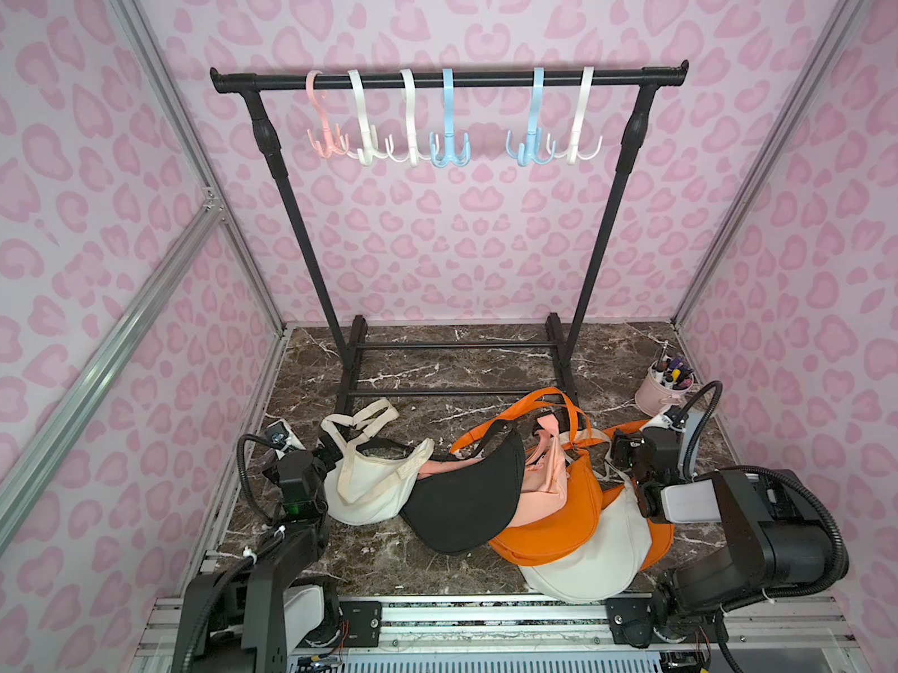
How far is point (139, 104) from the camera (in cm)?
74.3
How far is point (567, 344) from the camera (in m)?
1.03
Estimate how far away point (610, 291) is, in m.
1.19
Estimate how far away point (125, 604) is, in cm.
71.5
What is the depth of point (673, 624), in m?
0.68
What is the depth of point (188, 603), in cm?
43.3
